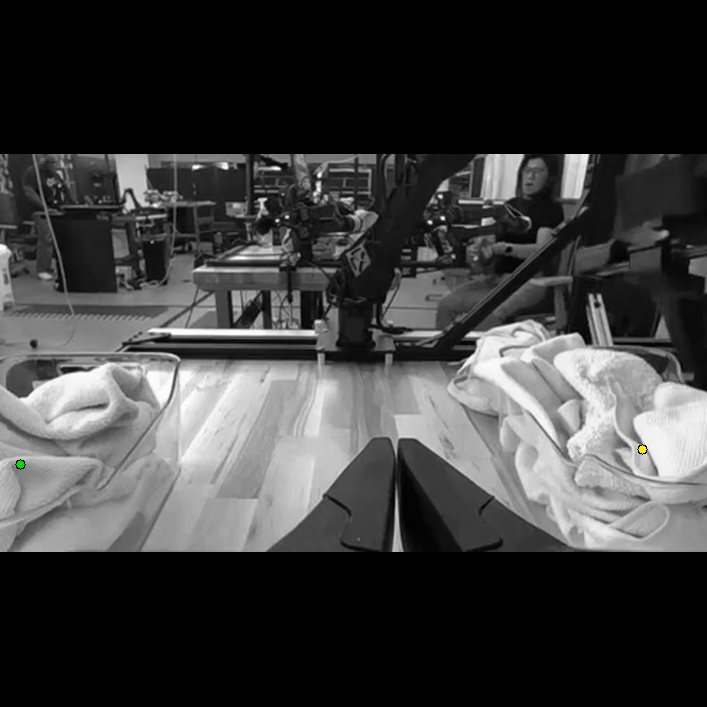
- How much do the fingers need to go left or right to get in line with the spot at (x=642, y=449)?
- 0.175 metres to the right.
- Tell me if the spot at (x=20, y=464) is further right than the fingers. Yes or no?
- No.
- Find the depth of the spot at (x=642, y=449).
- About 0.301 metres.
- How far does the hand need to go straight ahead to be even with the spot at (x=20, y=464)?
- Around 0.151 metres to go.
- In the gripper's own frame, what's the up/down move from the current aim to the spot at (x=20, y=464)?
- Target offset 0.089 metres down.
